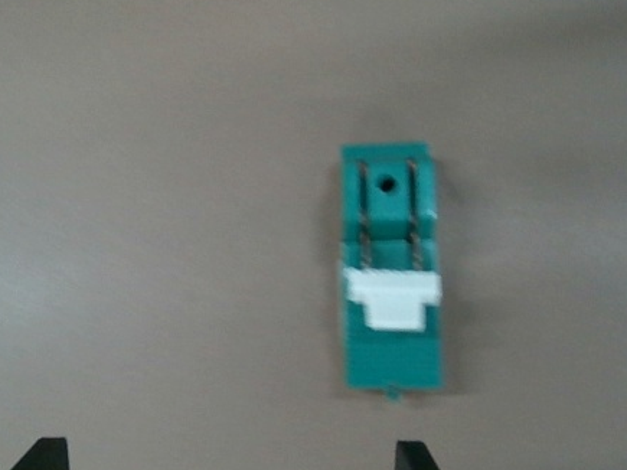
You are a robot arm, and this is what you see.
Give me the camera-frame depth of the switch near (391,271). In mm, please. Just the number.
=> 245
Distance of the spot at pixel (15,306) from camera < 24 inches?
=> Yes
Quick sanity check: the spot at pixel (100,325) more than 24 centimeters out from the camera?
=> Yes
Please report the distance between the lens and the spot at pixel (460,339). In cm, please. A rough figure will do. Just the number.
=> 28
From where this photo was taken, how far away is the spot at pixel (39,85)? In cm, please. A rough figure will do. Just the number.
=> 33
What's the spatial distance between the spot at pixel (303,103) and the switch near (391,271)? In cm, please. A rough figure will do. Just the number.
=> 12
